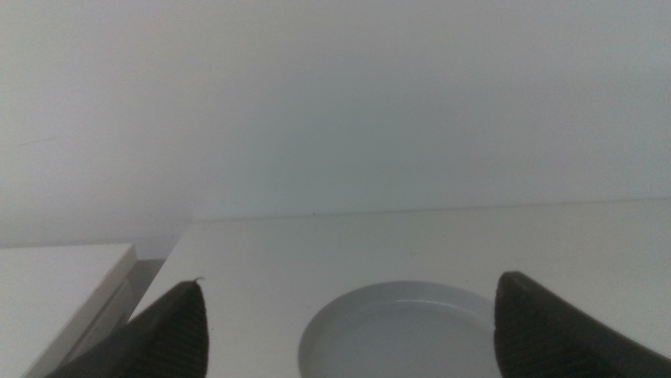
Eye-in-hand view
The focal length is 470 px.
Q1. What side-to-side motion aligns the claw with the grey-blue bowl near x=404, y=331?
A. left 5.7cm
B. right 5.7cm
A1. B

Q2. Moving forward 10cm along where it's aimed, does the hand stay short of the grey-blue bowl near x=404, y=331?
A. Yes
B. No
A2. A

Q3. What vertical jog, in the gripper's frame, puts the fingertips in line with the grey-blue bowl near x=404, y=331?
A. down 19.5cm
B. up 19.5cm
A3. A

